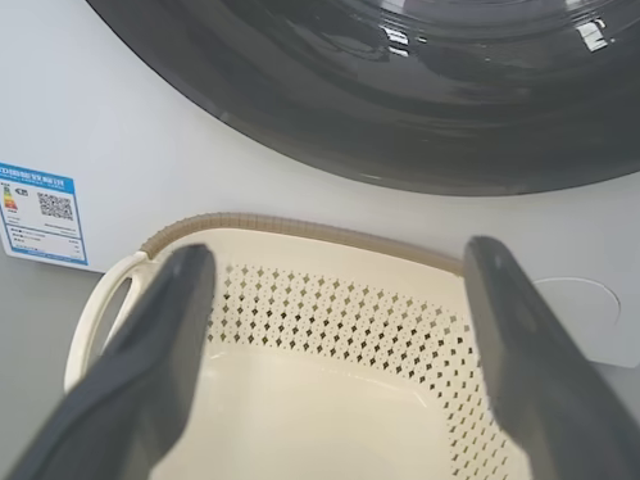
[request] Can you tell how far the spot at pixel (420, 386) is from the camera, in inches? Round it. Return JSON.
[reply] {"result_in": 21}
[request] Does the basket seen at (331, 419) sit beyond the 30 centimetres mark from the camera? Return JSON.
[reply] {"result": true}
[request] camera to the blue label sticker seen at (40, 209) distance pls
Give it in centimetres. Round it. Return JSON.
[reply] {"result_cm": 50}
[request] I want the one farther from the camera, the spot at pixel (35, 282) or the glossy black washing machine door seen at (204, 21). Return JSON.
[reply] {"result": "spot at pixel (35, 282)"}
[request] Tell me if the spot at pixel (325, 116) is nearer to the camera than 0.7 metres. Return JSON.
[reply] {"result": true}
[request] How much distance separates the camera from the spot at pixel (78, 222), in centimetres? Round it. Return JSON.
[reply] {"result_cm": 50}
